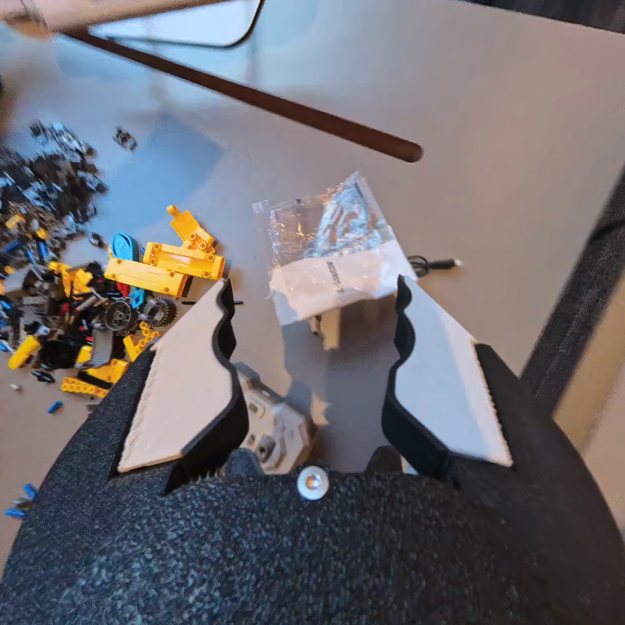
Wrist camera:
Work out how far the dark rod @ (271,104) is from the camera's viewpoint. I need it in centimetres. 29.6 centimetres
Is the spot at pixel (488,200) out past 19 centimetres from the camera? yes
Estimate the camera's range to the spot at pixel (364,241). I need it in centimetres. 22.6 centimetres
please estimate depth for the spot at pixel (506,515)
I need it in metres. 0.051 metres
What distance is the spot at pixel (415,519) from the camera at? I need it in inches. 1.9 inches
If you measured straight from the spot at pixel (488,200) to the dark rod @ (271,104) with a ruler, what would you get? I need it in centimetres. 24.4 centimetres
